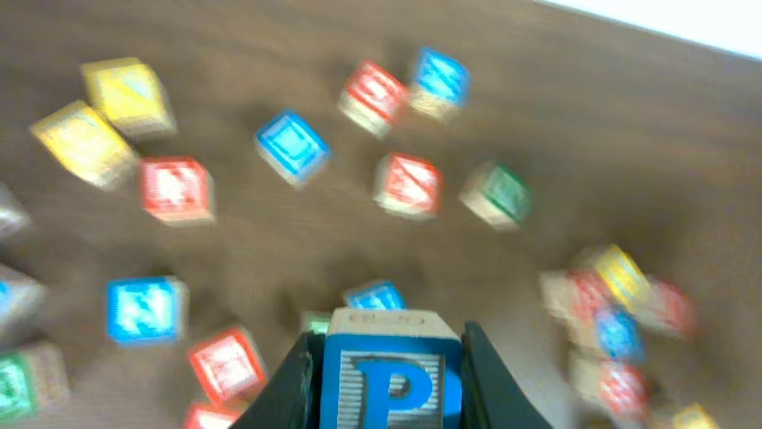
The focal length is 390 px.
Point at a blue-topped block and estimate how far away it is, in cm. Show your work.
Pixel: (294, 149)
Opposite edges: (272, 165), (311, 129)
Size in pixels = √((311 − 272)² + (165 − 129)²) = 53 px
Actual size ≈ 3.4 cm
Distance from the camera = focal length × actual size / size in pixels = 390 × 3.4 / 53 = 25.0 cm
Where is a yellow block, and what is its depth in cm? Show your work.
Pixel: (83, 142)
Opposite edges: (62, 163), (103, 122)
Size in pixels = √((103 − 62)² + (163 − 122)²) = 58 px
Actual size ≈ 3.1 cm
Distance from the camera = focal length × actual size / size in pixels = 390 × 3.1 / 58 = 20.8 cm
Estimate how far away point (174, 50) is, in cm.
26.4
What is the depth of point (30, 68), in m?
0.24
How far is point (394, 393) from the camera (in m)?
0.08
